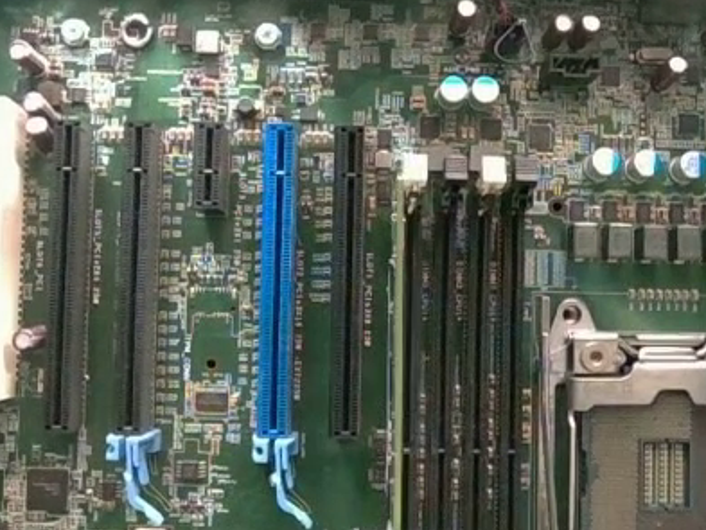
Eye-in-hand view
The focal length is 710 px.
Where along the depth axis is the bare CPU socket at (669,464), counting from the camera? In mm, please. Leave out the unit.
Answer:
206
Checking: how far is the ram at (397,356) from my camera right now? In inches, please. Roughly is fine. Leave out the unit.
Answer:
8
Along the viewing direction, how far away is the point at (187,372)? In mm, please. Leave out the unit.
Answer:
209
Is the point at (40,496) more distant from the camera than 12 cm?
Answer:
Yes.
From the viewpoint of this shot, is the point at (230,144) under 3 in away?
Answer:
No.
